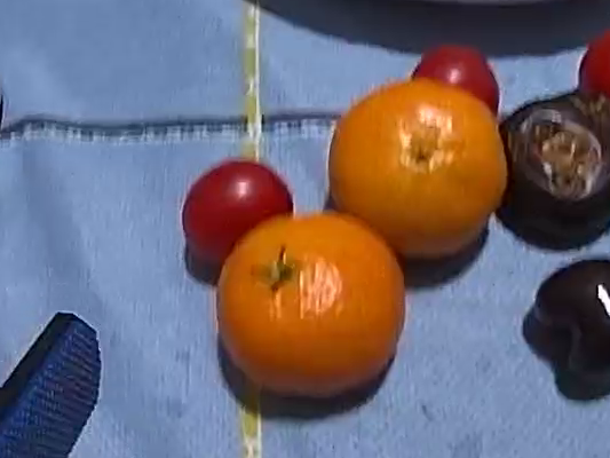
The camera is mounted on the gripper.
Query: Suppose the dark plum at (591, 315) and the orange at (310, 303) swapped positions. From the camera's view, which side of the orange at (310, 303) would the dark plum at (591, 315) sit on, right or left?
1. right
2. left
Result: 2
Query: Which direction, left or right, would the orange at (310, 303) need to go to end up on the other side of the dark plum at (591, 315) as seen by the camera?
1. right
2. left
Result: 1
